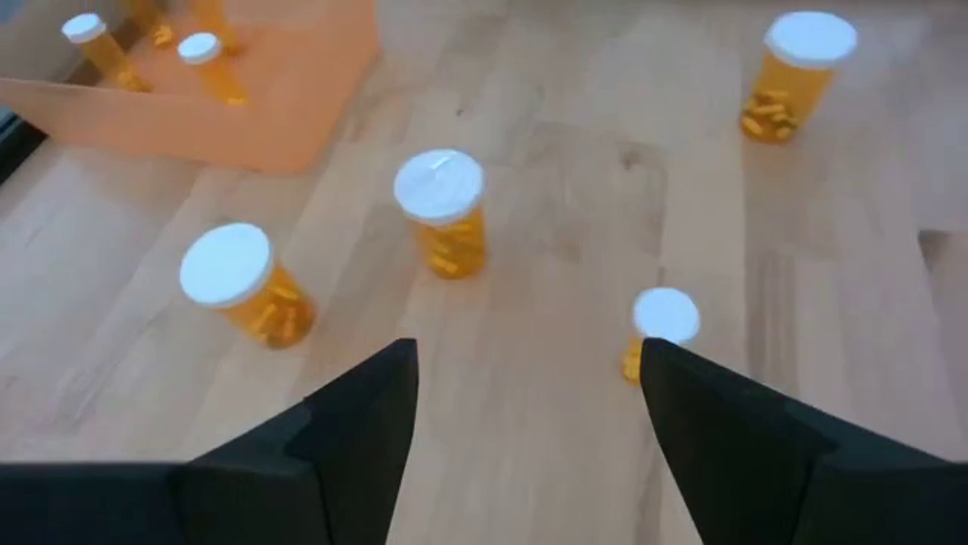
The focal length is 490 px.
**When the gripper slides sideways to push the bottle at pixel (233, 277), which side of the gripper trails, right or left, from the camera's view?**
Right.

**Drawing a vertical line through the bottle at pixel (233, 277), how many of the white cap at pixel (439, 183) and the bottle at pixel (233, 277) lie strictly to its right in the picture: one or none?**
One.

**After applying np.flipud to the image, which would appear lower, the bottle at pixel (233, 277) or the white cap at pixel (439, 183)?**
The white cap.

